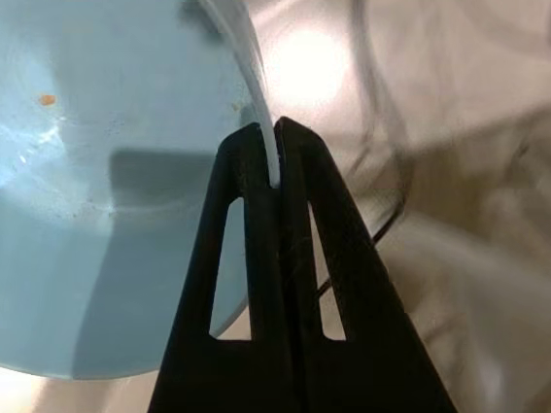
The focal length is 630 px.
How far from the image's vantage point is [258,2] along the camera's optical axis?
0.582 meters

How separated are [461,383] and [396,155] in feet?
0.829

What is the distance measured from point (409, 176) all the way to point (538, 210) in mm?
151

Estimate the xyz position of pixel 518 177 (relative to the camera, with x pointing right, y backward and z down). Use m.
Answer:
(0.249, -0.669, -0.031)

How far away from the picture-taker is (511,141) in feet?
2.177

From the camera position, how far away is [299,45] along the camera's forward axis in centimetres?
59.6

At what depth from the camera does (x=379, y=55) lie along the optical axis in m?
0.617

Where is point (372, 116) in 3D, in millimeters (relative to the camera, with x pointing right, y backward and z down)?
(93, -621, -90)

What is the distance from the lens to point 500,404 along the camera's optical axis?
2.298ft

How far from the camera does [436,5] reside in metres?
0.628

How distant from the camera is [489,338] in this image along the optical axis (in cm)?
68.6

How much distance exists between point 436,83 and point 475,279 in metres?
0.207

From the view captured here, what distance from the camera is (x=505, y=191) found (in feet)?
2.188

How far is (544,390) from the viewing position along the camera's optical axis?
71.3 centimetres

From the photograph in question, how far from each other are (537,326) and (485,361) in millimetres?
69

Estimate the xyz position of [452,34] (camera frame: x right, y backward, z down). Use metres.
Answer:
(0.176, -0.634, -0.174)

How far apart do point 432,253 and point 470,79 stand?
0.594 ft

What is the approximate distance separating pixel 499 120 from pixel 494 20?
101 millimetres
